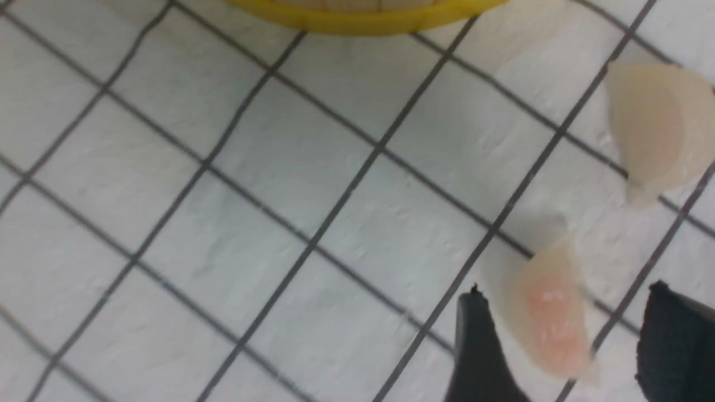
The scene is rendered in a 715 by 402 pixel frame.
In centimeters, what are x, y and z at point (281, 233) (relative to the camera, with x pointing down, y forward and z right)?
(0.8, 17.5, -3.0)

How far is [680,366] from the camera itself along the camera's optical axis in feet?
0.304

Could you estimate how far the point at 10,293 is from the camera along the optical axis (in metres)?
0.176

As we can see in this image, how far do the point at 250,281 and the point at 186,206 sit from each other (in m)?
0.035

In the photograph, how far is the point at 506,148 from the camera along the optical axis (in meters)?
0.174

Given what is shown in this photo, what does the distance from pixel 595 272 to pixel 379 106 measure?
0.300 ft

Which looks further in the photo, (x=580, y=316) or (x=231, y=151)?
(x=231, y=151)

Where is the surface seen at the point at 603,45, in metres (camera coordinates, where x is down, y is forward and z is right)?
(-0.057, 0.177, 0.082)

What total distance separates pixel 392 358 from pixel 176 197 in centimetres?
9.3

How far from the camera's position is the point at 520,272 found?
0.545 ft

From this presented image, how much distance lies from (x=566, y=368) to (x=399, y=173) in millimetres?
83

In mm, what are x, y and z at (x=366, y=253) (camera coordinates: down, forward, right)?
(15, 172, 0)

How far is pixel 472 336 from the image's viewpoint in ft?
0.301

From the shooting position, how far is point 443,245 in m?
0.171

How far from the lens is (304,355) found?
168 millimetres

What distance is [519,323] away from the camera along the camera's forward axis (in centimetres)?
16.4

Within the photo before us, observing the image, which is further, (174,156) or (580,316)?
(174,156)

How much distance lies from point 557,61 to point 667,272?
0.261 ft

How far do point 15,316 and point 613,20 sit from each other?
0.231m

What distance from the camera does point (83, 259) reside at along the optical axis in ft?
0.580

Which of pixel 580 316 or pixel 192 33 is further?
pixel 192 33
